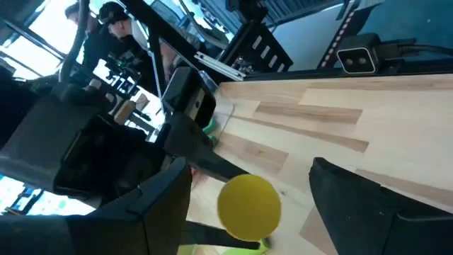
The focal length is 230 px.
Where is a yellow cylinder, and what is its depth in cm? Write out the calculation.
Pixel: (249, 205)
Edge pixels: (249, 174), (249, 241)
Apparent size = 241 - 174 = 67 px
Real size: about 2.8 cm
Distance from the camera = focal length * real size / apparent size = 230 * 2.8 / 67 = 9.6 cm
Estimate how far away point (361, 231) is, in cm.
6.9
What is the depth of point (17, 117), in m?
0.14
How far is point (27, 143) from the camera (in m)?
0.12
